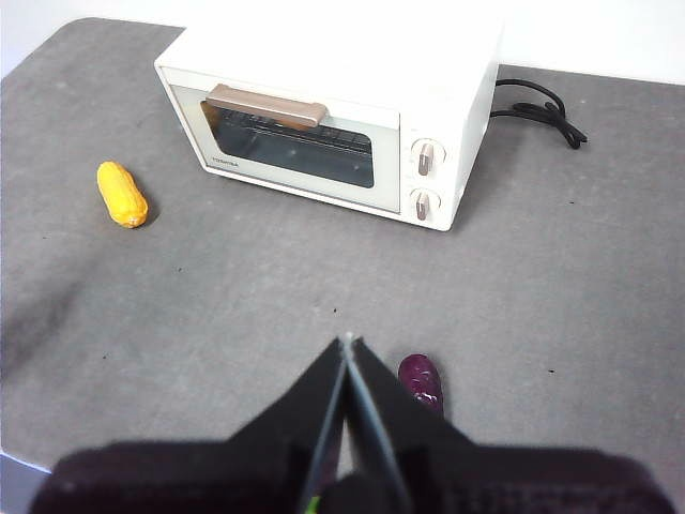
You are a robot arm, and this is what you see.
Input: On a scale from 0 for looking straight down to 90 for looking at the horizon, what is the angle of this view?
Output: roughly 35 deg
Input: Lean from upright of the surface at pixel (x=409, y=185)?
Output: roughly 1 deg
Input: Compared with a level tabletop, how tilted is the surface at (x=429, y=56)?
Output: roughly 1 deg
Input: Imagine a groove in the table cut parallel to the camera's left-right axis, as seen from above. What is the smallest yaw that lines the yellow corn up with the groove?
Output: roughly 56 deg
